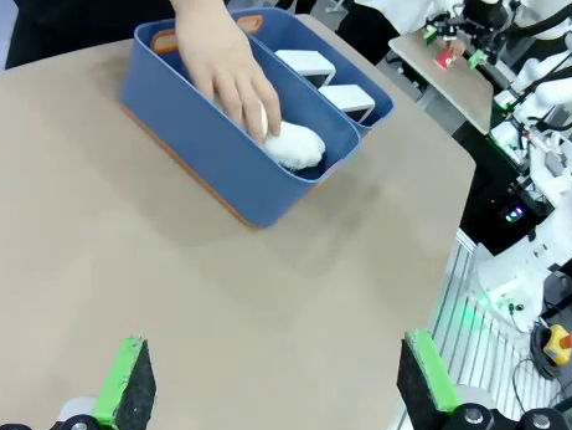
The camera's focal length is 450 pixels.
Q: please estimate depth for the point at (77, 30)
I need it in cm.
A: Roughly 63.4cm.
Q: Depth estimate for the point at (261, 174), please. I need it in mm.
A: It's 454mm away.
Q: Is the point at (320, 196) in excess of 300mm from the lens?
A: Yes.
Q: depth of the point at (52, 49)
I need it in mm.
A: Looks like 653mm.
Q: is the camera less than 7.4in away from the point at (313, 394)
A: No.
